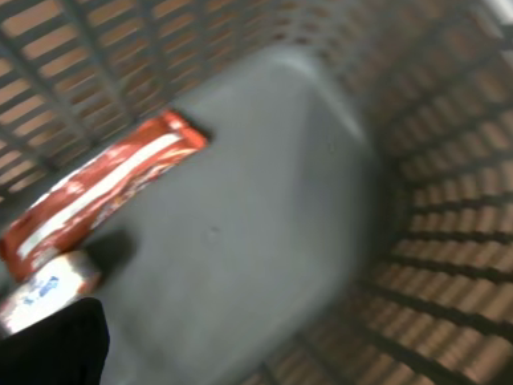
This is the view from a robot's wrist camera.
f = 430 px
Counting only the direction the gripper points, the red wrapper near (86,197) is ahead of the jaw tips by 22.0 centimeters.
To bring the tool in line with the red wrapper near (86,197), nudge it left.
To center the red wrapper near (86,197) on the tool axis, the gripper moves 17.4 centimeters left and 9.3 centimeters down.
